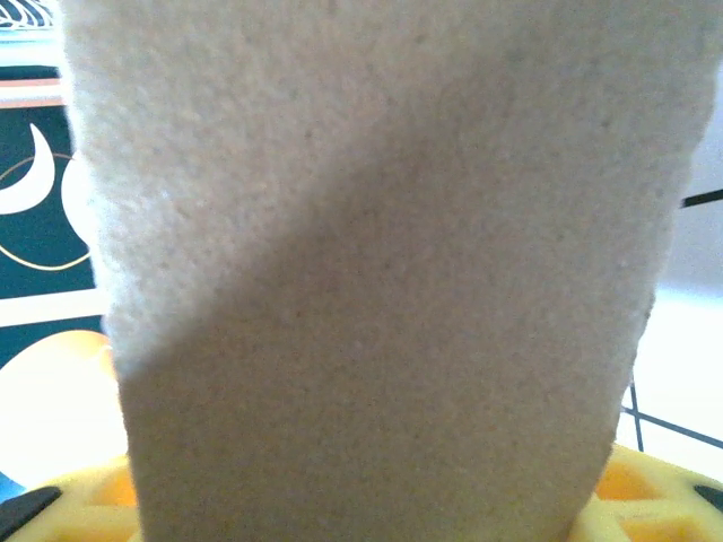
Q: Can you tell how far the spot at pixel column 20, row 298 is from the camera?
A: approx. 70.0 centimeters
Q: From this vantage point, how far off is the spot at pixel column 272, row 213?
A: approx. 4.5 centimeters
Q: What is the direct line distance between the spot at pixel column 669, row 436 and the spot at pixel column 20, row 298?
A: approx. 84.4 centimeters
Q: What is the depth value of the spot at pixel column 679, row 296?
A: approx. 19.1 centimeters
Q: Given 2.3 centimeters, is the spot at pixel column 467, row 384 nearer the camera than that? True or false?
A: false
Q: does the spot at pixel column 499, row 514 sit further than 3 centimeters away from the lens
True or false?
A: true
